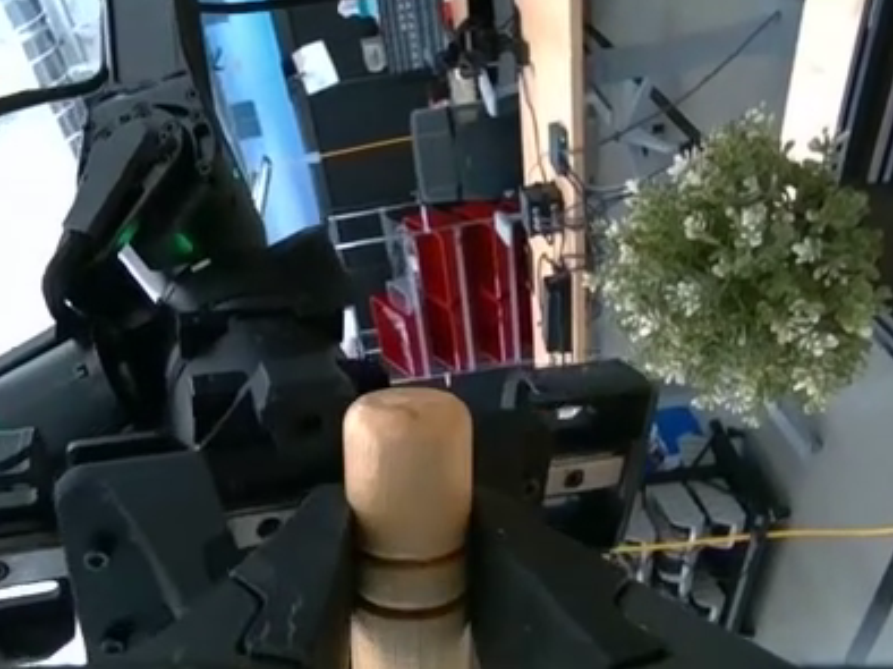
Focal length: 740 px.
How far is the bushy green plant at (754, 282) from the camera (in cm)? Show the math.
Physical span ≈ 17.1 cm
Opposite edges: (678, 156), (826, 403)
Span in pixels = √((826 - 678)² + (403 - 156)²) = 288 px
Distance from the camera = focal length × physical span / span in pixels = 740 × 17.1 / 288 = 43.9 cm
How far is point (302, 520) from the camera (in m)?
0.093
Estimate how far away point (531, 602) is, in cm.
7.4
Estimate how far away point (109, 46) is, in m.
0.300
